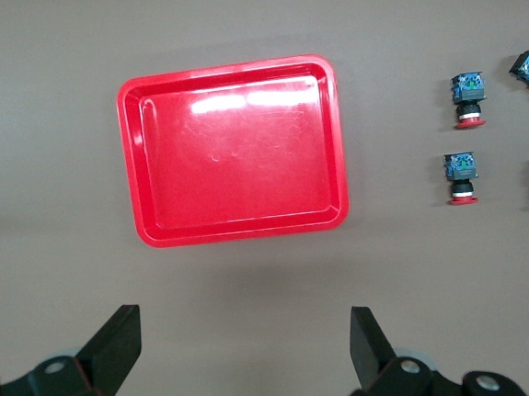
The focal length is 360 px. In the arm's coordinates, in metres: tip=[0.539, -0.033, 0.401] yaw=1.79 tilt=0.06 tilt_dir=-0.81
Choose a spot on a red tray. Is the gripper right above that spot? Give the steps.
Red tray: at (234, 150)
Going straight down, the gripper lands at: (276, 187)
Offset right in the image ≈ -0.065 m
Offset up in the image ≈ 0.061 m
Image right, in the arm's axes = (cos(yaw), sin(yaw)) = (cos(1.79), sin(1.79)) = (-0.217, 0.976)
Image up, in the arm's axes = (-sin(yaw), cos(yaw)) = (-0.976, -0.217)
Move = offset right × image right + offset up × image up = -0.065 × (-0.217, 0.976) + 0.061 × (-0.976, -0.217) = (-0.045, -0.077) m
Target = tip + move = (0.539, -0.033) + (-0.045, -0.077) = (0.494, -0.110) m
Distance to move = √((-0.045)² + (-0.077)²) = 0.089 m
Lined up (within 0.02 m)? 0.089 ≥ 0.02, so no
